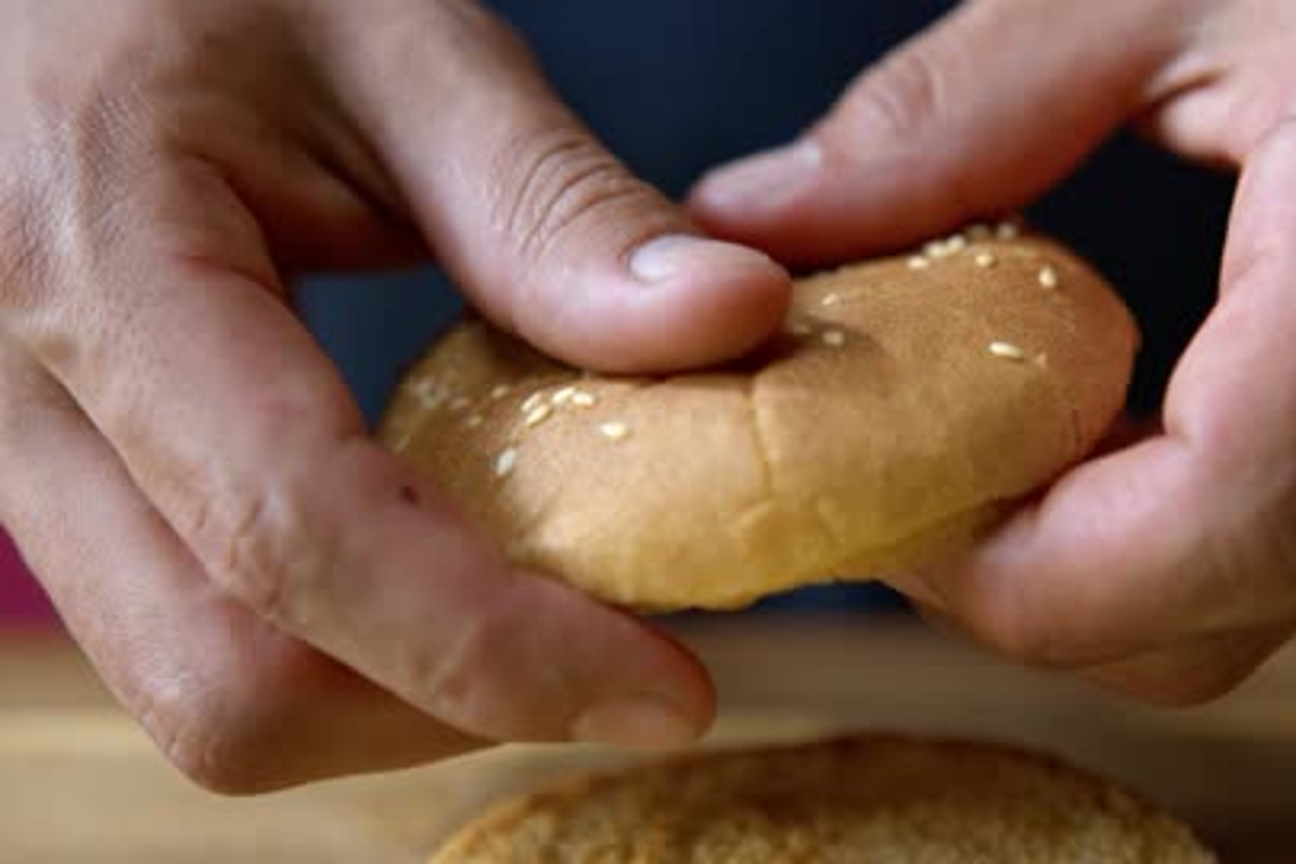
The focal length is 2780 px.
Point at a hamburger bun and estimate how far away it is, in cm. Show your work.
Position in the image: (785, 430)
Edges: (452, 494), (1131, 360)
Apparent size = √((1131 - 452)² + (494 - 360)²) = 692 px
Physical size ≈ 9.3 cm
Depth = focal length · physical size / apparent size = 2780 · 9.3 / 692 = 37.4 cm
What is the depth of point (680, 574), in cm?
36.0
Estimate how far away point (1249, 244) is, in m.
0.40
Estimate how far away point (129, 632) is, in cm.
39.2
